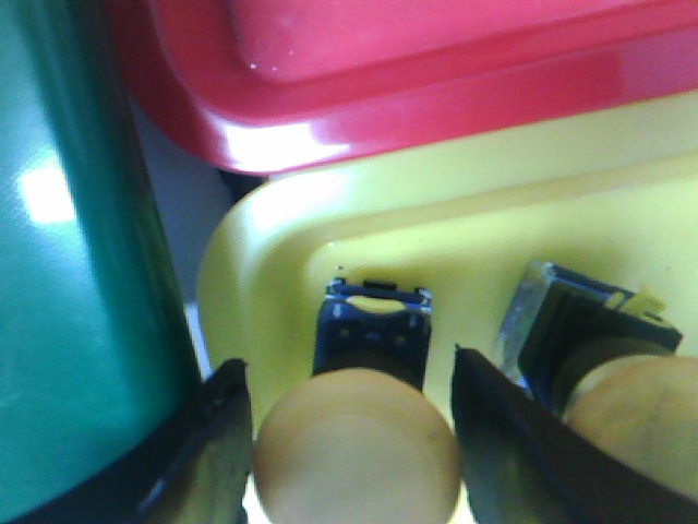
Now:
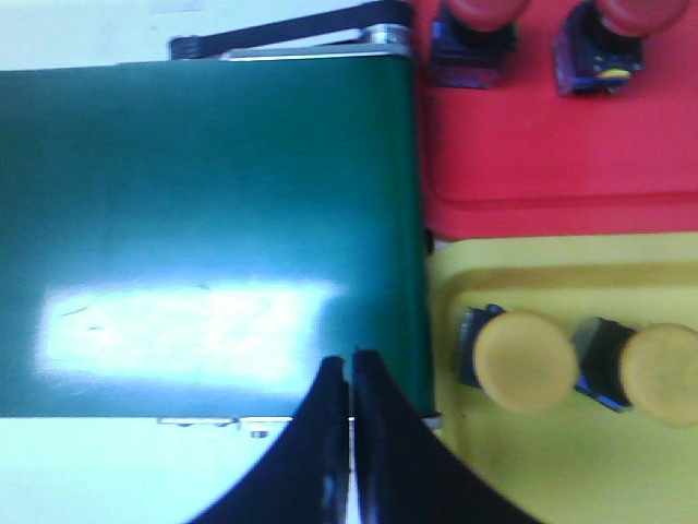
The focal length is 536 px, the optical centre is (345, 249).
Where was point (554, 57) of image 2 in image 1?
out of view
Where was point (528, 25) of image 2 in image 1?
out of view
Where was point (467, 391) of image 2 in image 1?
hidden
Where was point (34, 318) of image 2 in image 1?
out of view
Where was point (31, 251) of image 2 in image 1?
out of view
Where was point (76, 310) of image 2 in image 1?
out of view
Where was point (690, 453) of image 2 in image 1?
out of view
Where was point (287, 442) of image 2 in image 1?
on the gripper
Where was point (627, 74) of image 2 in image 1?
out of view
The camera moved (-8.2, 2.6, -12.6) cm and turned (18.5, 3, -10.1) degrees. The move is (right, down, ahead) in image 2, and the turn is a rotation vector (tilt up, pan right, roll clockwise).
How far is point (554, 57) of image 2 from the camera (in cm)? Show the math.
In image 1: out of view, so can't triangulate
Depth ~ 29.6 cm
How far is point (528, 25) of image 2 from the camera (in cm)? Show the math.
In image 1: out of view, so can't triangulate
Depth ~ 30.2 cm
